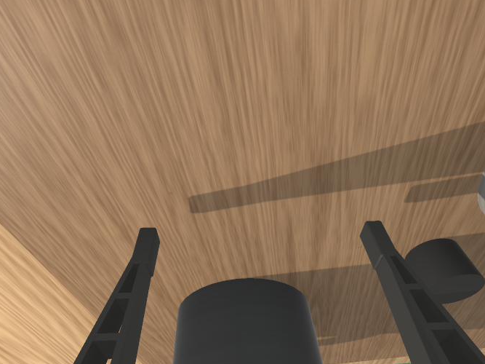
the cap located at (446, 270) depth estimate (millimeters):
135
closer to camera (point (103, 158) vs point (197, 233)):
point (103, 158)
distance from the cap located at (446, 270) to point (234, 92) (millimeters):
122
point (70, 276) distance from viewpoint (millimeters):
149
point (159, 296) or point (148, 189) in front:
point (148, 189)
point (323, 44) depth (millimeters):
84
